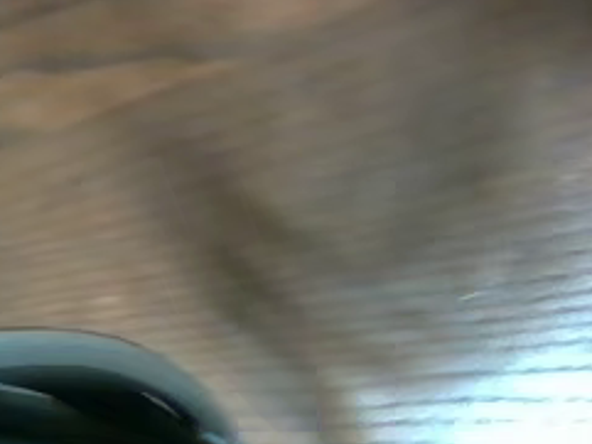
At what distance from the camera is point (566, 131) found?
16.4 centimetres

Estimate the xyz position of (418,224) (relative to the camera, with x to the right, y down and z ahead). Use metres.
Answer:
(0.025, 0.001, 0.180)

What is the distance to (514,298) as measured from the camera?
0.173 metres

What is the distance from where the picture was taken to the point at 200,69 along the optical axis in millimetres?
200

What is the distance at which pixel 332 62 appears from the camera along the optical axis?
18.3cm

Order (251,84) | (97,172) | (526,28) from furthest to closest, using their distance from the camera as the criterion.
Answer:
1. (97,172)
2. (251,84)
3. (526,28)

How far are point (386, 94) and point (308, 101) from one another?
0.061 feet

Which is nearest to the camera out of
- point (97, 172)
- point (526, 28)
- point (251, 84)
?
point (526, 28)

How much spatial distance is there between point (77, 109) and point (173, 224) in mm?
44

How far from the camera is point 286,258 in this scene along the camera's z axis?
0.196 m

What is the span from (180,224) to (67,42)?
61mm

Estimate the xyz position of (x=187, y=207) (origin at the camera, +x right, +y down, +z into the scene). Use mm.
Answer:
(-29, -4, 208)

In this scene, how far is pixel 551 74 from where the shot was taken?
16.4 centimetres

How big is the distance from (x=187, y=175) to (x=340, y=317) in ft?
0.175

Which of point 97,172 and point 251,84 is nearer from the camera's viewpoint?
point 251,84

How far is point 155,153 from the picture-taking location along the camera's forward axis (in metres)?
0.210

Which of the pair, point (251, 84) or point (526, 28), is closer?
point (526, 28)

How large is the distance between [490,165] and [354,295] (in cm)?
4.2

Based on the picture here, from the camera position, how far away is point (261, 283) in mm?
200

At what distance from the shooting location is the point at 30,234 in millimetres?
237

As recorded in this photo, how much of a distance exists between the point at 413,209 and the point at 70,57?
105 millimetres

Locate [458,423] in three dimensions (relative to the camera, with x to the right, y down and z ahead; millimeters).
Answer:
(35, 45, 182)
